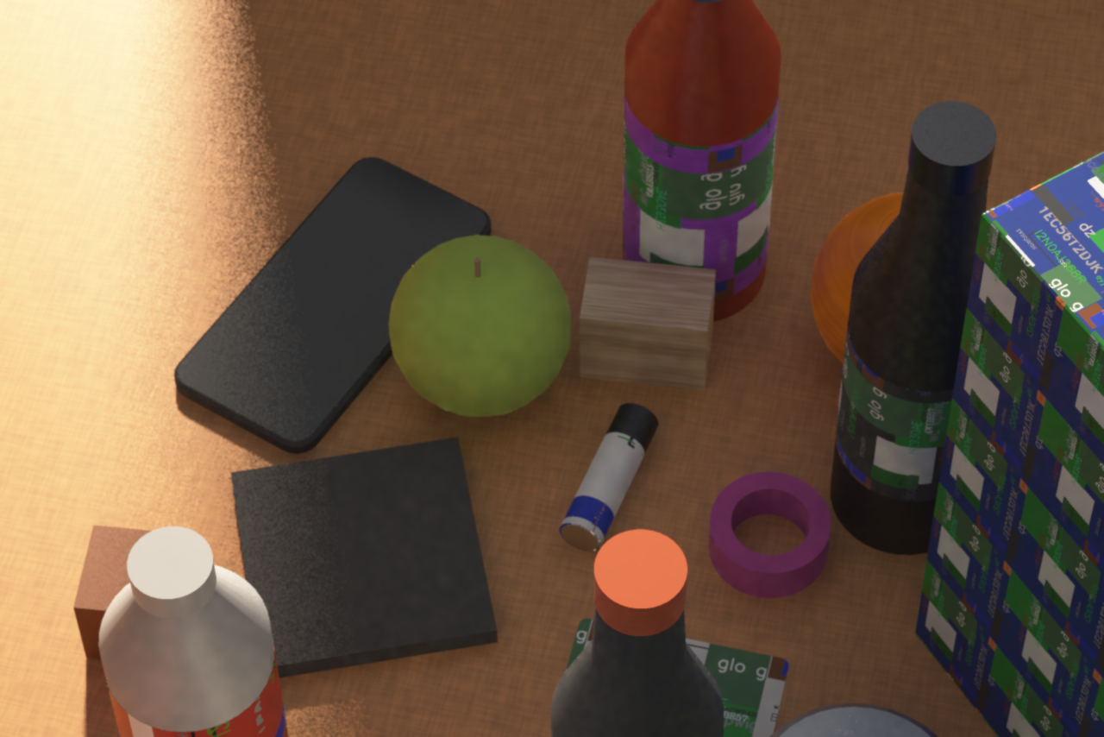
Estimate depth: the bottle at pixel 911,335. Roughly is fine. About 1.2 m.
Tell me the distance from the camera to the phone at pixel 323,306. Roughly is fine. About 1.4 m.
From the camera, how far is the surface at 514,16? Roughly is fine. About 1.5 m.
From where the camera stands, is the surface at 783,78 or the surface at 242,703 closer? The surface at 242,703.
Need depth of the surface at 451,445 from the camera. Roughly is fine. About 1.3 m.
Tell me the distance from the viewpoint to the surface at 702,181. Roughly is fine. About 1.3 m.
